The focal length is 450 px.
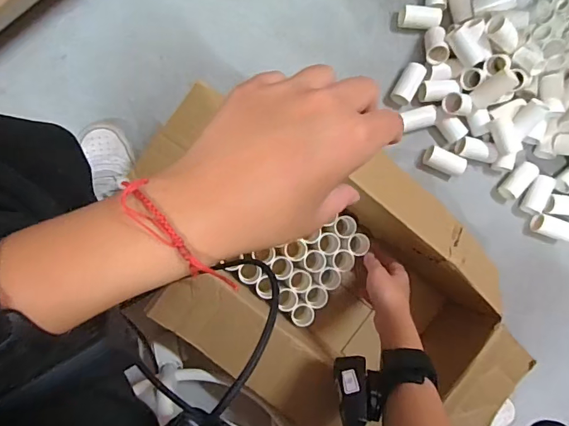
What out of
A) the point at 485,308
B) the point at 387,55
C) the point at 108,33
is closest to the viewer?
the point at 485,308

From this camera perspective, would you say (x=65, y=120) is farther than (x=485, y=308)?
Yes

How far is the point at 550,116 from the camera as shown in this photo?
66.9 centimetres

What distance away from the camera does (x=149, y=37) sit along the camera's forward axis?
0.61 meters

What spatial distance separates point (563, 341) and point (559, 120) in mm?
338

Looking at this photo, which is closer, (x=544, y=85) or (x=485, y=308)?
(x=485, y=308)

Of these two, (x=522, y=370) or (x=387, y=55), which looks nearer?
(x=522, y=370)

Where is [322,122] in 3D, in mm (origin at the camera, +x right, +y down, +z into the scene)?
(15, -37, 186)

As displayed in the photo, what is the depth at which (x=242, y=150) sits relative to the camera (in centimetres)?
17.7

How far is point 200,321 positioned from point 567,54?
60.3 cm

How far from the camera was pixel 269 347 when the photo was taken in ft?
1.60

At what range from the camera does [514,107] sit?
0.65 metres

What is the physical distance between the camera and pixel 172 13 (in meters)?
0.61

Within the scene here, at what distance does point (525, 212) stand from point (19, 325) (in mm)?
694

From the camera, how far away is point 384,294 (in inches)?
19.50

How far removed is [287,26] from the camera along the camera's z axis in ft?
2.11

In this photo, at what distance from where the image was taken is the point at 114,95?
0.62m

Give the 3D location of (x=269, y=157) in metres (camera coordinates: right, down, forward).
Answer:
(-0.006, -0.022, 0.176)

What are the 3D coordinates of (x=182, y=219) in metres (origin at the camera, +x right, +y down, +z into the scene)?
(-0.039, 0.003, 0.167)

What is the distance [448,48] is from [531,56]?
0.11 m

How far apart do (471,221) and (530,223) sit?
0.08 m

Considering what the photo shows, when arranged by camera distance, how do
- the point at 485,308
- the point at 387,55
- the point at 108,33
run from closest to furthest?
the point at 485,308, the point at 108,33, the point at 387,55

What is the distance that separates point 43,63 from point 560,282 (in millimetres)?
811
